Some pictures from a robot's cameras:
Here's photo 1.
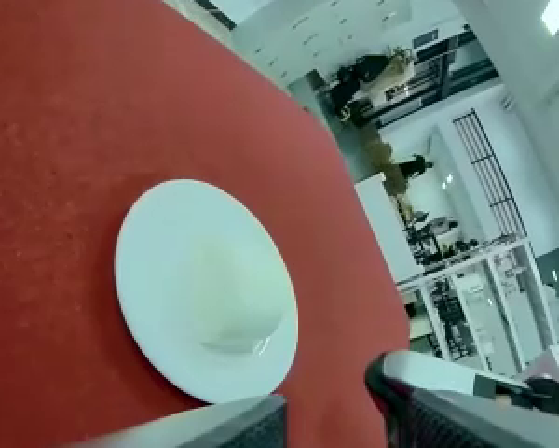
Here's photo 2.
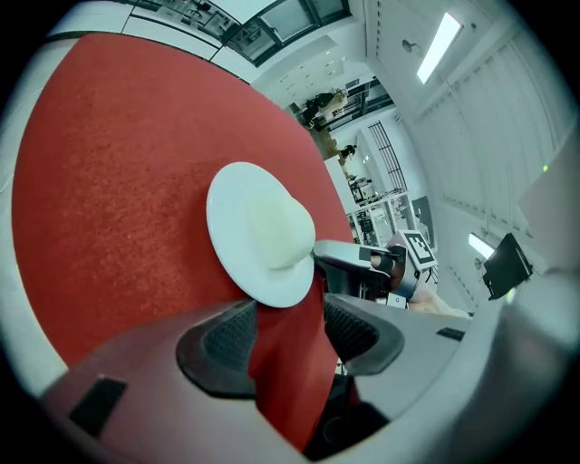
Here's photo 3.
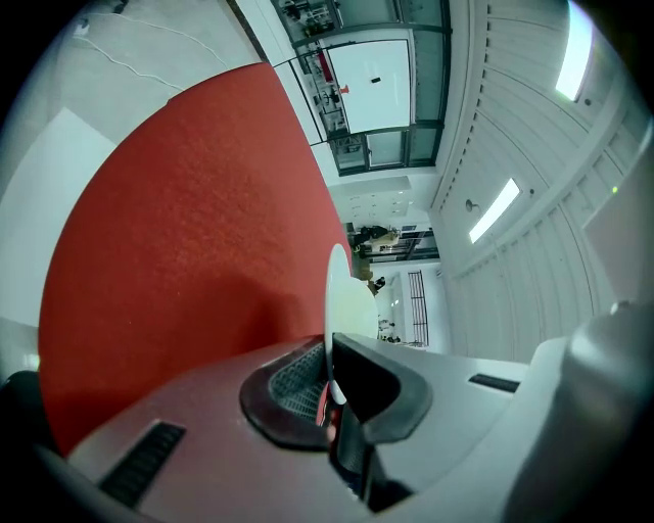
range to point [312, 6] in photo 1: 7 feet.
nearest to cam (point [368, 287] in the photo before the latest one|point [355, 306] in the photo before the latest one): Point [355, 306] in the photo before the latest one.
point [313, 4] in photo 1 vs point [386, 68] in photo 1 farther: Point [386, 68] in photo 1.
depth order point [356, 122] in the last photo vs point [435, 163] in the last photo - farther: Point [435, 163] in the last photo.
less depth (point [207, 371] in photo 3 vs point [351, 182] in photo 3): Point [207, 371] in photo 3.
